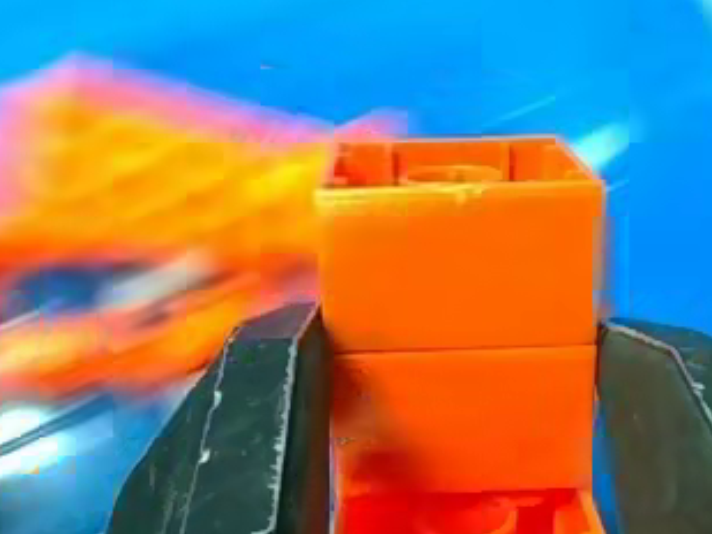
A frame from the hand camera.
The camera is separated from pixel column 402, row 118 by 8.8 inches.
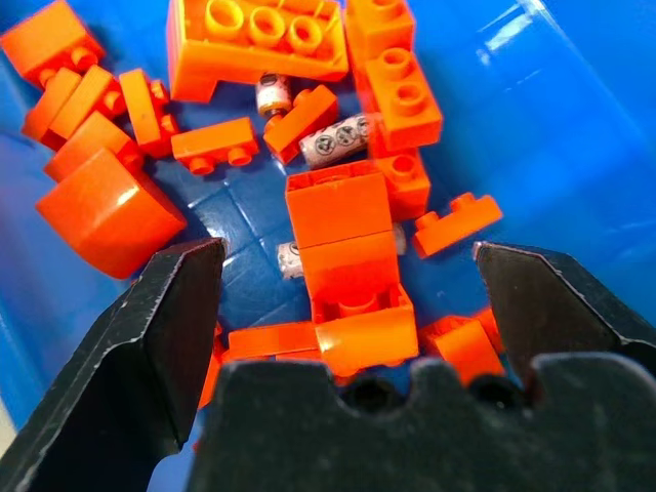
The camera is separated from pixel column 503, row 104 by 6.3 inches.
